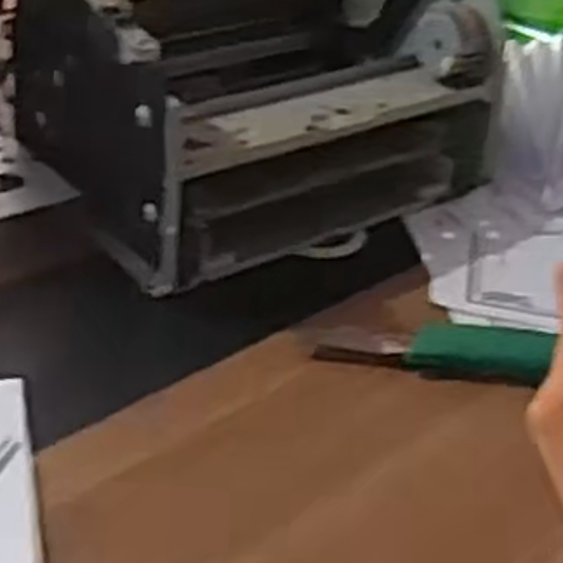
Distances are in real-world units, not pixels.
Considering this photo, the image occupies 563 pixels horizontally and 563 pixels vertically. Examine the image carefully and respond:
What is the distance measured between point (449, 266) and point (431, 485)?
233 millimetres

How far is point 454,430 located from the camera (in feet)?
1.979

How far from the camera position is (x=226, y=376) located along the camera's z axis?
0.655 m

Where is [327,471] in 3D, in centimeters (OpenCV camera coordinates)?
(2.3, 9.5, 57.9)

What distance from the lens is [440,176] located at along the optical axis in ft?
2.750

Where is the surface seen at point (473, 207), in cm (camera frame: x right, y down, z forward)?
(14.3, -5.6, 83.5)

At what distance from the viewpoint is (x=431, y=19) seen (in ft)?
2.726

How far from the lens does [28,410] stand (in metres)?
0.588

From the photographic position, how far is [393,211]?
832 millimetres

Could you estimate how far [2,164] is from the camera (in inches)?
30.16

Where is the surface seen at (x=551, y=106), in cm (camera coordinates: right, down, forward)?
(21.8, -14.2, 89.7)

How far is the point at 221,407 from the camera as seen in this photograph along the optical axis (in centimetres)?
62.3

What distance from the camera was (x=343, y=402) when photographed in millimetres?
633
